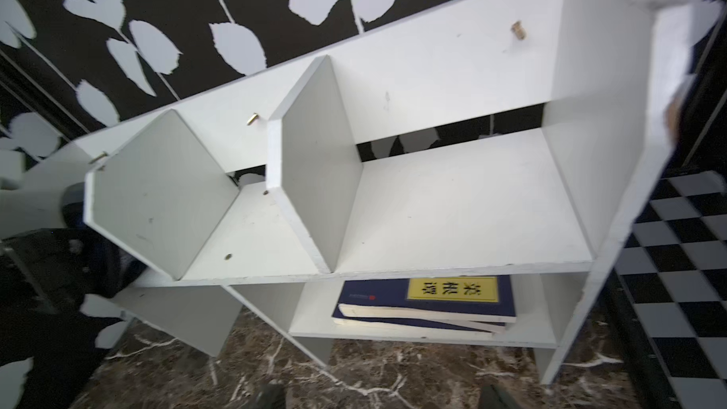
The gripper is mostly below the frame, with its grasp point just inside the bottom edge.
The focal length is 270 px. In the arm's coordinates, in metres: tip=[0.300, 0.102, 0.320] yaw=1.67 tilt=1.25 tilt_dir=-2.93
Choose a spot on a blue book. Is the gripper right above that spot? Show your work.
Blue book: pixel (426, 301)
Going straight down, the gripper lands: below the image
Offset right in the image: about -0.003 m
Offset up in the image: about 0.128 m
Image right, in the arm's axes = (cos(yaw), sin(yaw)) = (cos(1.67), sin(1.67)) = (-0.099, 0.995)
Image up, in the arm's axes = (-sin(yaw), cos(yaw)) = (-0.995, -0.099)
Move = offset right * image right + offset up * image up = -0.003 * (-0.099, 0.995) + 0.128 * (-0.995, -0.099) = (-0.127, -0.016) m
Goal = tip + move = (0.300, 0.102) + (-0.127, -0.016) = (0.173, 0.086) m
Length of the move = sqrt((-0.127)^2 + (-0.016)^2) = 0.128 m
Lined up (within 0.02 m)? 0.128 >= 0.02, so no
